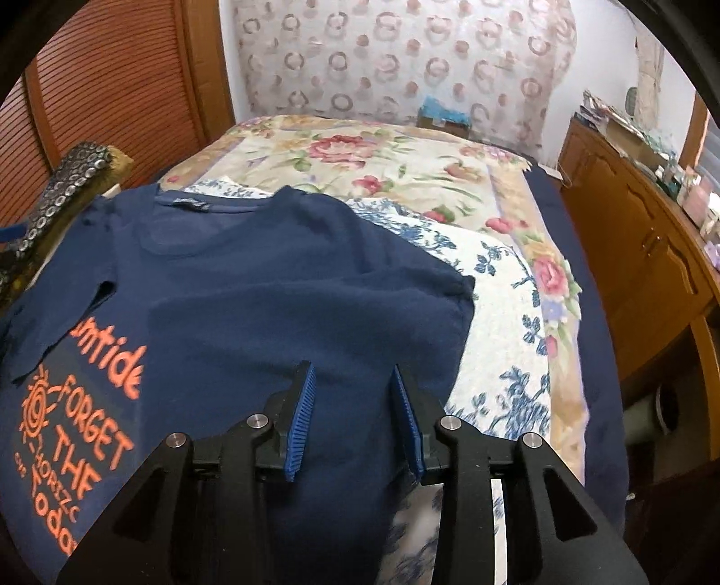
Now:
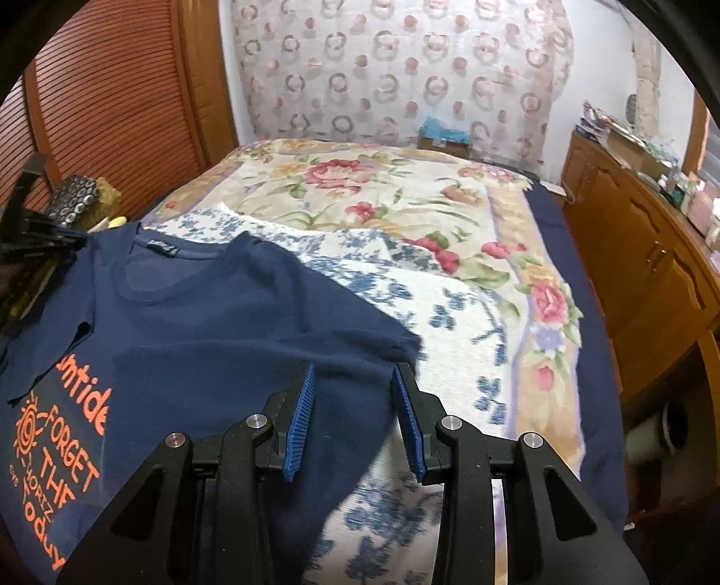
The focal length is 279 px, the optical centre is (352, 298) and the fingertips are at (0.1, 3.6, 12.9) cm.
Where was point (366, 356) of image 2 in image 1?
[428, 291]
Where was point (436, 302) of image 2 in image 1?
[478, 252]
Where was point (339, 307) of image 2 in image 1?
[397, 250]
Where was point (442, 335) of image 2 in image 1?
[487, 279]
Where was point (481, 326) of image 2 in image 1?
[517, 275]
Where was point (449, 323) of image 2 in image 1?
[491, 270]
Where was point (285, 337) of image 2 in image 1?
[346, 277]
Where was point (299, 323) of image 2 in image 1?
[358, 265]
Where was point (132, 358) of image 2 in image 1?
[174, 307]
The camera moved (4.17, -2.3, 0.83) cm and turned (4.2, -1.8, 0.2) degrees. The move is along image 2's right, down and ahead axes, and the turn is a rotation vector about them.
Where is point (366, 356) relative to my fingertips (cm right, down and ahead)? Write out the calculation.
Match in image 1: (428, 291)
Lens distortion: small
With the camera's turn undone = (428, 291) rotated by (-4.2, 1.8, -0.2) degrees = (438, 311)
Shift in x = 438 - 366 = 72 px
Pixels from centre = 438 - 352 = 86 px
Depth = (focal length · move right - pixels from centre · move ahead) / shift = (279 · 4.17 - 86 · 0.83) / 72 = (1163.43 - 71.38) / 72 = 1092.05 / 72 = 15.2 cm
Right of the camera = (x - centre x) · depth / focal length = (366 - 352) · 15.2 / 279 = 0.8 cm
Down from the camera = (y - centre y) · depth / focal length = (356 - 298) · 15.2 / 279 = 3.2 cm
Offset = (right, down, depth) - fingertips = (0.8, 3.2, 15.2) - (0.1, 3.6, 12.9) = (0.7, -0.4, 2.3) cm
Would the fingertips close on that exact spot? no
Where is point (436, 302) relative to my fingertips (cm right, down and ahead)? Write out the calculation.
Match in image 1: (478, 252)
Lens distortion: too large to triangulate
Depth by eye ≈ 18.3 cm
Right of the camera ≈ 5.7 cm
Down from the camera ≈ 0.3 cm
Offset = (right, down, depth) - fingertips = (5.7, 0.3, 18.3) - (0.1, 3.6, 12.9) = (5.6, -3.3, 5.4) cm
Would the fingertips close on that exact spot? no
